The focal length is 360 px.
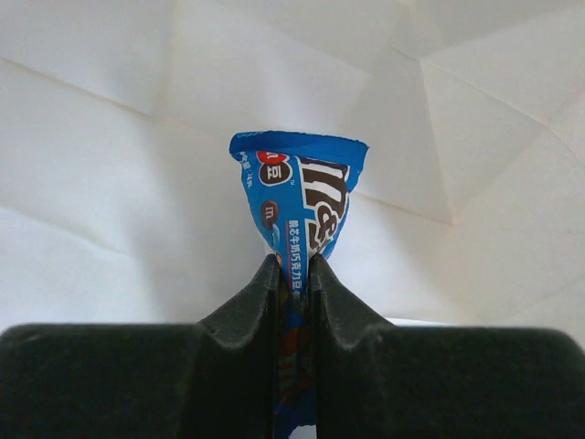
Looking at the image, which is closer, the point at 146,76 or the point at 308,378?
the point at 308,378

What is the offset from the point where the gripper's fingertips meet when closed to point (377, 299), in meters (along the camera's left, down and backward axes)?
(-0.044, 0.025, -0.043)

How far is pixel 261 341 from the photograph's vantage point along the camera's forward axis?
69mm

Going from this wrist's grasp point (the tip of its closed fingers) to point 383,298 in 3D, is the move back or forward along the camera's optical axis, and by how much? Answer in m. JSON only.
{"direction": "forward", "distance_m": 0.045}

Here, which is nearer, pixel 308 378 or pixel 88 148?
pixel 308 378

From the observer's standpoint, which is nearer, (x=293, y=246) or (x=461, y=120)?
(x=293, y=246)

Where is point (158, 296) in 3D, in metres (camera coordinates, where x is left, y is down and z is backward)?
(0.061, 0.031, -0.155)

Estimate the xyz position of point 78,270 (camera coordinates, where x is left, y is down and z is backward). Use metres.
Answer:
(0.092, 0.019, -0.149)

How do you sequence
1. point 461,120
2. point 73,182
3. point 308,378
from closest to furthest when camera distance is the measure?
point 308,378 < point 73,182 < point 461,120

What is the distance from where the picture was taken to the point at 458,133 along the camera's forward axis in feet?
0.862

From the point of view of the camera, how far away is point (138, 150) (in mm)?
173

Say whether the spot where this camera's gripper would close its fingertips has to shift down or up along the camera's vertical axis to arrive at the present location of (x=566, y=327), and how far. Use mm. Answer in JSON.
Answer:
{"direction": "down", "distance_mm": 52}

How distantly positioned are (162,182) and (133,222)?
23 mm

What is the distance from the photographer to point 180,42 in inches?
8.06

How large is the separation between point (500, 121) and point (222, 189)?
235mm

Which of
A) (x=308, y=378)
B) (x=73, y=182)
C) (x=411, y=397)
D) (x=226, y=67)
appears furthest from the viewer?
(x=226, y=67)

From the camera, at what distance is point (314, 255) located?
136 mm

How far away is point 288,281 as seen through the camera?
0.125 m

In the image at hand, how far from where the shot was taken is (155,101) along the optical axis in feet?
0.608

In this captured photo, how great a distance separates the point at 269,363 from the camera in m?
0.082

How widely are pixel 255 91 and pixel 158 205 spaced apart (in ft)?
0.298

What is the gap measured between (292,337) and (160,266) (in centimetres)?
7.5

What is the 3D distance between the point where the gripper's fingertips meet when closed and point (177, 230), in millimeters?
59

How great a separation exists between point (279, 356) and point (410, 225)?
0.442ft

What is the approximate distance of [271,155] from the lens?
0.476ft

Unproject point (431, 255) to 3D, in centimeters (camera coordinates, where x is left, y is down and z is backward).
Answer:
(-8.0, 1.9, -21.6)

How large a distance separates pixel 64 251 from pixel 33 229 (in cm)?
1.6
